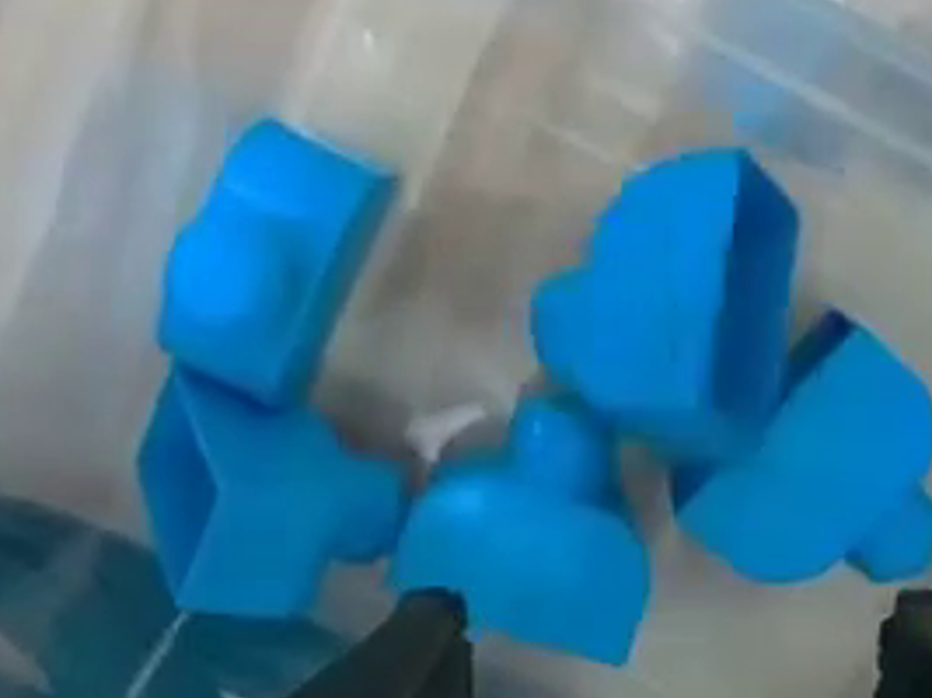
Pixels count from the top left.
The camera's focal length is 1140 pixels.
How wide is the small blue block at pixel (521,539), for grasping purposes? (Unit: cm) Just about 5.4 cm.
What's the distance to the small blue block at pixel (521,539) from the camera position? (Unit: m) Looks like 0.274 m.
